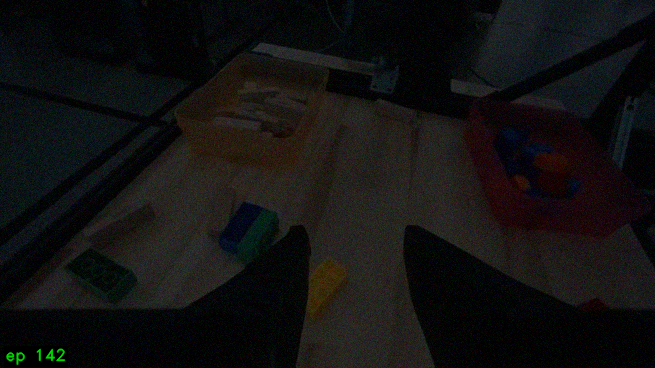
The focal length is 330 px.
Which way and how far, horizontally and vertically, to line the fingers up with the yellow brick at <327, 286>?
Left 13 millimeters, down 167 millimeters.
